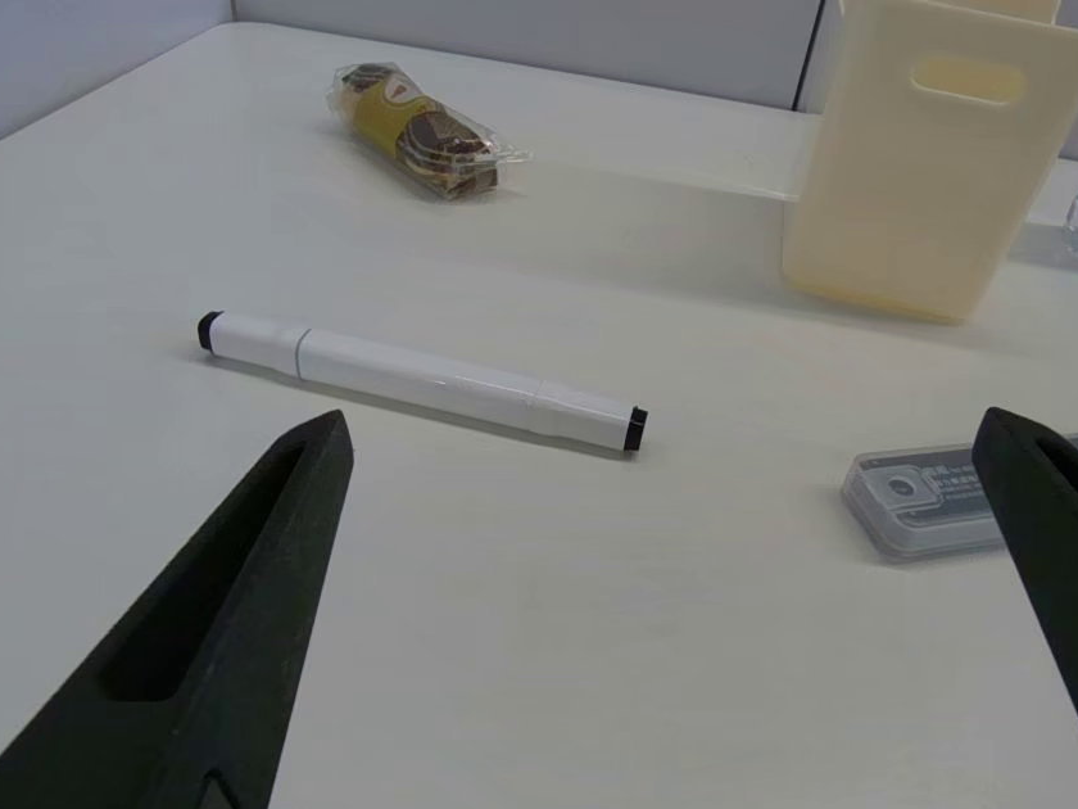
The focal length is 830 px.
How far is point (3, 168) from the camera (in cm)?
37.0
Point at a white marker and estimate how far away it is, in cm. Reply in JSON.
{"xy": [465, 389], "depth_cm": 27.2}
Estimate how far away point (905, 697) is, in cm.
21.5
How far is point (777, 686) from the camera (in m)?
0.21
